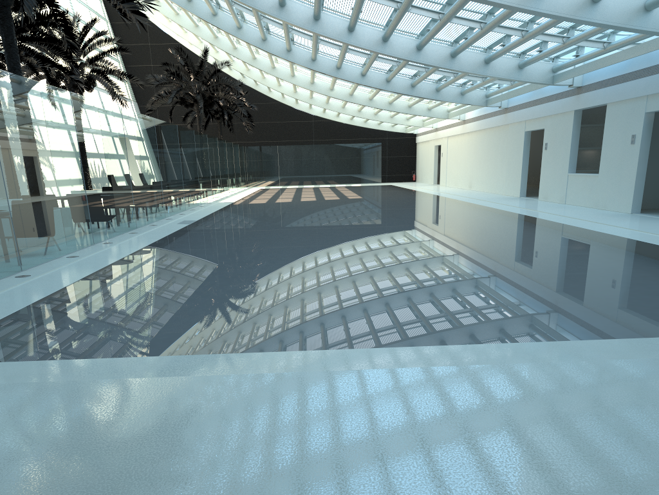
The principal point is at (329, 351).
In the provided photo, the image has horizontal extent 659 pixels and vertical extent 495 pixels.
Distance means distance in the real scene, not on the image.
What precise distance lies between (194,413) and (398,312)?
2.73 m

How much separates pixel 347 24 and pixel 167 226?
7.31 m

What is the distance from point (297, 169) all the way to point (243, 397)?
37.4 metres

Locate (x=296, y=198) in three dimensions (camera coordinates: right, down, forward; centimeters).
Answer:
(-148, -684, 2499)

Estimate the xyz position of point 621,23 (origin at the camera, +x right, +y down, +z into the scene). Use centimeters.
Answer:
(509, -571, 977)

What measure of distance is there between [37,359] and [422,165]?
3687 cm

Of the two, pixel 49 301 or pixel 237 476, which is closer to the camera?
pixel 237 476

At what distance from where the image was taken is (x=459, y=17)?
12.4 m

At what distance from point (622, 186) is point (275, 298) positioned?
11.6m

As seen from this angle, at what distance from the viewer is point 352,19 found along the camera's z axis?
1388 centimetres

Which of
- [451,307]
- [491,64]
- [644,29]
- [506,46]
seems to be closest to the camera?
[451,307]

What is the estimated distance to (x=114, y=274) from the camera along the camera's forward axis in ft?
25.6

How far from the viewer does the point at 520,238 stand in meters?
10.2

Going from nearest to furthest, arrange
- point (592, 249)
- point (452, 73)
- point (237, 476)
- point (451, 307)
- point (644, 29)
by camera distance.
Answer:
point (237, 476) → point (451, 307) → point (592, 249) → point (644, 29) → point (452, 73)

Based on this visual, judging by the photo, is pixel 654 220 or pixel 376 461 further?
pixel 654 220

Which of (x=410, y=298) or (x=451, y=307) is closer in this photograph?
(x=451, y=307)

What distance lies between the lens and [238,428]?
297 centimetres

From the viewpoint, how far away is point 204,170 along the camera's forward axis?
22.5 m

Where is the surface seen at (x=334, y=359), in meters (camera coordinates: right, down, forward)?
(0.04, 0.05, 4.09)

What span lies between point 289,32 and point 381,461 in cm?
1864

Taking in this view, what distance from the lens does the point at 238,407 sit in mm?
3235

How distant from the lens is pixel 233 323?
5165 millimetres

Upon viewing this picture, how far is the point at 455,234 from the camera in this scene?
11.0m
